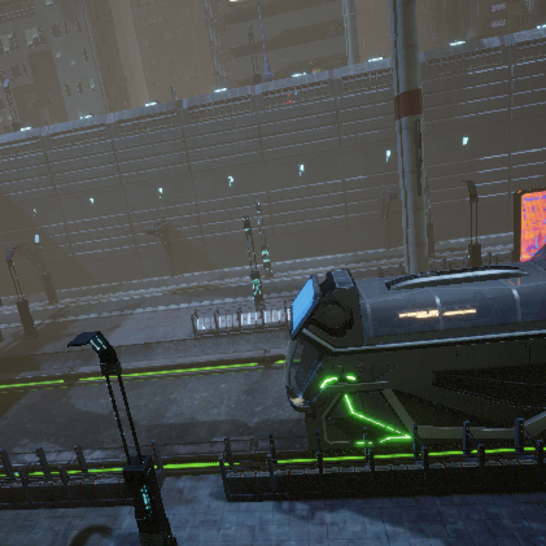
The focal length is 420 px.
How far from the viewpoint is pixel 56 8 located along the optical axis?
142 feet

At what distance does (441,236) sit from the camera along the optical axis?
3416 centimetres

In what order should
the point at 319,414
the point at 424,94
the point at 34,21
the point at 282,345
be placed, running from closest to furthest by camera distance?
the point at 319,414 < the point at 282,345 < the point at 424,94 < the point at 34,21

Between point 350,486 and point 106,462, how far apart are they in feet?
26.0

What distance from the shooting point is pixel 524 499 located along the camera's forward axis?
31.7ft

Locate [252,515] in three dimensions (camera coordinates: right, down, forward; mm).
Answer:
(-537, 5864, 9946)

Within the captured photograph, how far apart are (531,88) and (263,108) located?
18.9 m

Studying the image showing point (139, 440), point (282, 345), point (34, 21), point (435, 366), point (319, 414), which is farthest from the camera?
point (34, 21)

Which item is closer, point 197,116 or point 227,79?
point 197,116

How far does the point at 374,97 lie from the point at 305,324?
26.1 metres

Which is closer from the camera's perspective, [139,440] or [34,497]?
[34,497]

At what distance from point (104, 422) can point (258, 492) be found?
9178 mm

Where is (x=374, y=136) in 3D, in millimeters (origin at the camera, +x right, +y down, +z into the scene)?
(7486, -10264, 32217)

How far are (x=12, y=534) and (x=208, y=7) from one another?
5074cm

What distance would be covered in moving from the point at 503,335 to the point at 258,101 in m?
27.2

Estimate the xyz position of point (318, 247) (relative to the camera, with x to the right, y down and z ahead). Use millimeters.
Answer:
(3604, -2121, 34793)

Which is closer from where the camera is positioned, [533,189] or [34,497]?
[34,497]

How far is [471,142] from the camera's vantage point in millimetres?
32270

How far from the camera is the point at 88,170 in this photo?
33.7m

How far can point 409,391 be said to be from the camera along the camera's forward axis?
10.9 metres

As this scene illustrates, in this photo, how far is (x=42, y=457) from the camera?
37.4 ft

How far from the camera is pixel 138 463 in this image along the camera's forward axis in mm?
8403

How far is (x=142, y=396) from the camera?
18283 millimetres
